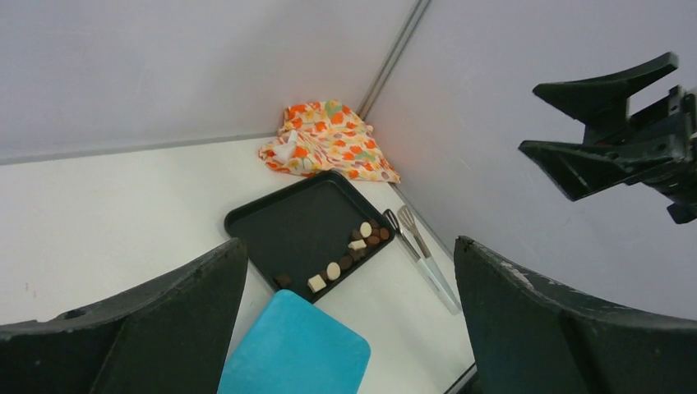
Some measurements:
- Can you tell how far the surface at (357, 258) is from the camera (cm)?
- 75.0 centimetres or so.
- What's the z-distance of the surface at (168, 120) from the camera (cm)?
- 73.7 centimetres.
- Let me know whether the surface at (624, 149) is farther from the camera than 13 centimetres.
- yes
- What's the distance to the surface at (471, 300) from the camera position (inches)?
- I'd say 4.9 inches.
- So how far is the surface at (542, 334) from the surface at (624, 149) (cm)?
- Approximately 31.4 centimetres.
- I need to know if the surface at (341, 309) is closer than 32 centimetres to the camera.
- no
